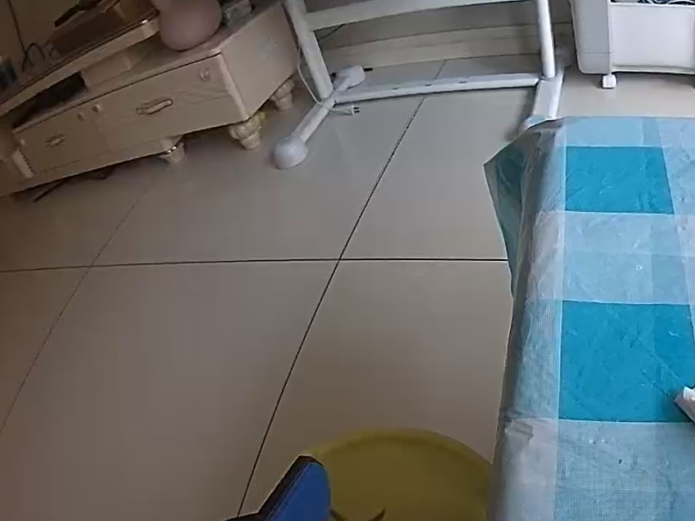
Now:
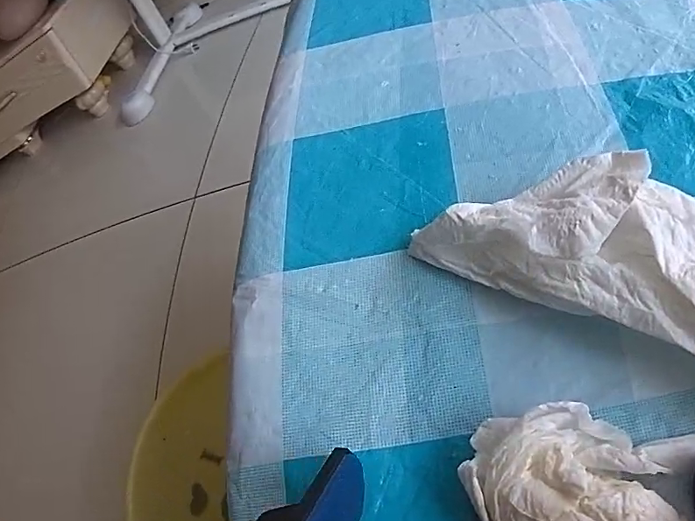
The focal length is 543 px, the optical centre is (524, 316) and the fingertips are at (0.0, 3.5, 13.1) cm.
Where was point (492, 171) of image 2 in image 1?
out of view
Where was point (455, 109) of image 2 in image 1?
out of view
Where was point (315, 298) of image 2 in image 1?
[586, 447]
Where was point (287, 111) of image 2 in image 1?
[553, 271]
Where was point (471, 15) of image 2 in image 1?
out of view
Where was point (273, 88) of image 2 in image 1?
[540, 242]
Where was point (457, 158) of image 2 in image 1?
out of view
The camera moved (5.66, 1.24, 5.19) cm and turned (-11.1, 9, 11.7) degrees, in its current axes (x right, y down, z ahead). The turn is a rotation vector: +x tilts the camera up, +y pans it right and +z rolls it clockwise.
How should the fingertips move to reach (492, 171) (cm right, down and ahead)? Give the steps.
In image 1: out of view, so can't triangulate
Depth ≈ 16.3 cm
Right of the camera ≈ -1.0 cm
Down from the camera ≈ -4.5 cm
From the fingertips = (right, down, depth) - fingertips = (-1.0, -4.5, 16.3) - (0.0, 3.5, 13.1) = (-1.0, -8.0, 3.2) cm
Between the fingers? no
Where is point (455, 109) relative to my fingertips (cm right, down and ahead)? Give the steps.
In image 1: out of view, so can't triangulate
Depth ≈ 17.6 cm
Right of the camera ≈ -2.4 cm
Down from the camera ≈ -7.1 cm
From the fingertips = (right, down, depth) - fingertips = (-2.4, -7.1, 17.6) - (0.0, 3.5, 13.1) = (-2.4, -10.6, 4.5) cm
Between the fingers? no
